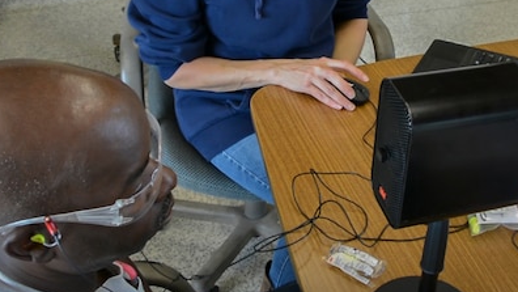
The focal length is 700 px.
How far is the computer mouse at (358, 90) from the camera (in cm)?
123.0
